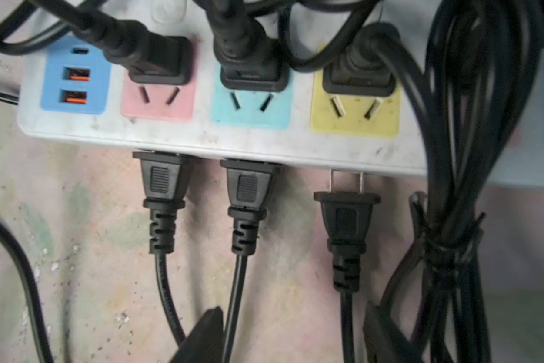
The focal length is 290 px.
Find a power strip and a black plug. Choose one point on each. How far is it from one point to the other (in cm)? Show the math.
Power strip: pixel (300, 126), depth: about 12.2 cm
Black plug: pixel (155, 57), depth: about 11.3 cm
Offset in the image plane: about 6.1 cm
Depth offset = 12.2 - 11.3 = 0.9 cm
Straight-line distance = sqrt(offset in the image plane^2 + depth offset^2) = sqrt(6.1^2 + 0.9^2) = 6.2 cm
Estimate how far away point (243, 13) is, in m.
0.085
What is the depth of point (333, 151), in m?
0.119
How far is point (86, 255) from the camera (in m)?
0.165
